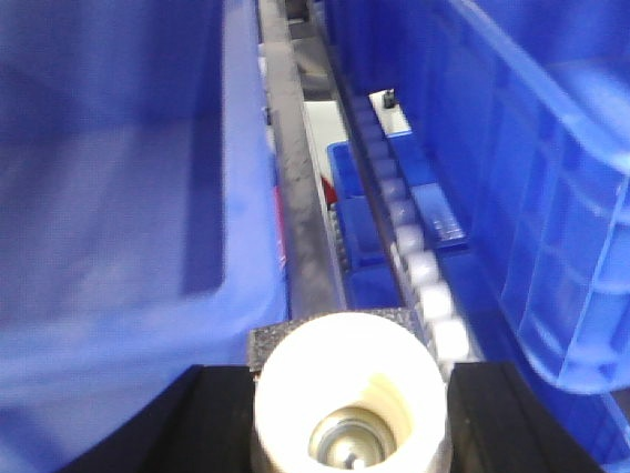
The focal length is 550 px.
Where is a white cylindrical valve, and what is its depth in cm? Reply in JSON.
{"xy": [349, 360], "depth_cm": 10.1}
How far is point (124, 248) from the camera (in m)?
0.441
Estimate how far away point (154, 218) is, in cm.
46.4
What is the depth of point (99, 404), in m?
0.191
